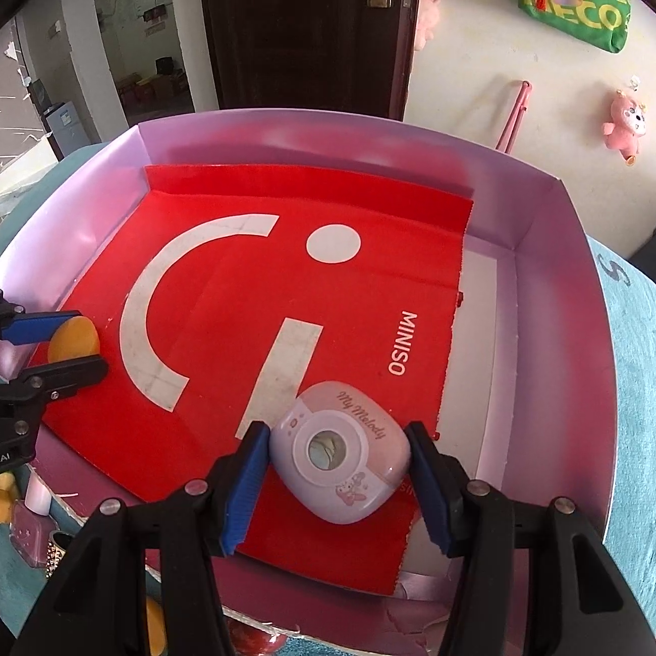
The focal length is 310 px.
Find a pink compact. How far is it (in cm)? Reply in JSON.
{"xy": [339, 452], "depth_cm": 9.8}
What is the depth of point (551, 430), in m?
0.098
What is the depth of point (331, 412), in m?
0.105
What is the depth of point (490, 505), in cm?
6.3
